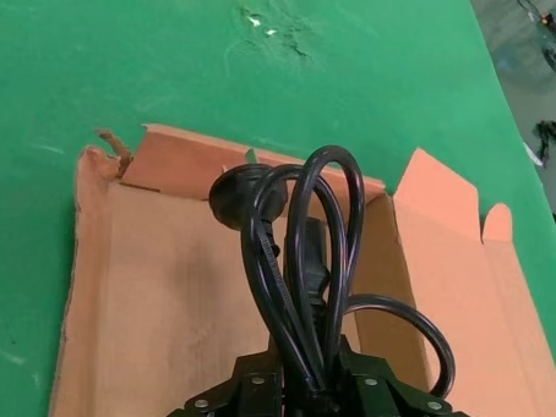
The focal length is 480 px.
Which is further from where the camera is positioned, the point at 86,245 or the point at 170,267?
the point at 170,267

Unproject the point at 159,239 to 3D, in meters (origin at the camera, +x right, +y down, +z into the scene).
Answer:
(-0.071, 0.018, 0.290)

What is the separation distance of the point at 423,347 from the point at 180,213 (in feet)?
0.567

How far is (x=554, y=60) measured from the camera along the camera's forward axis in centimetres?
322.2

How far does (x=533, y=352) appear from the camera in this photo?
1.429 feet

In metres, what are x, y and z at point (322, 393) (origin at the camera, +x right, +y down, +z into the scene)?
(0.012, 0.050, 0.133)

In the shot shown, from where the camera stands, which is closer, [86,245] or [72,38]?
[86,245]

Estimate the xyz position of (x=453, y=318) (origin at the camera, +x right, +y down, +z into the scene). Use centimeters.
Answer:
(12.9, 8.0, 35.7)

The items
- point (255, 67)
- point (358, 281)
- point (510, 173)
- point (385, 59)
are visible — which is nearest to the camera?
point (358, 281)

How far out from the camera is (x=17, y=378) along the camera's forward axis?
8.95 inches

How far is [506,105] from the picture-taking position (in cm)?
62.7

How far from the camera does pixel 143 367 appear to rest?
25.8 centimetres

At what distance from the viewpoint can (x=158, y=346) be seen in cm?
26.7

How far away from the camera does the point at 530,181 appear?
574 millimetres

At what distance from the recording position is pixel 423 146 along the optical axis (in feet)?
1.592

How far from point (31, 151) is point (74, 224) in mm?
50

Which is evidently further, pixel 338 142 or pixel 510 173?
pixel 510 173

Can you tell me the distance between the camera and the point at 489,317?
41.0 centimetres

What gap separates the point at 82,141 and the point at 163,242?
8.0 cm

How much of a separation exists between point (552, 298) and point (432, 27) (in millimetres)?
358

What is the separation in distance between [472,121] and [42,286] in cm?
49.2

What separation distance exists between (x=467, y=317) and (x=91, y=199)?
291 mm

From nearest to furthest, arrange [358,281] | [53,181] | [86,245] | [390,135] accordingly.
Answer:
[86,245] → [53,181] → [358,281] → [390,135]
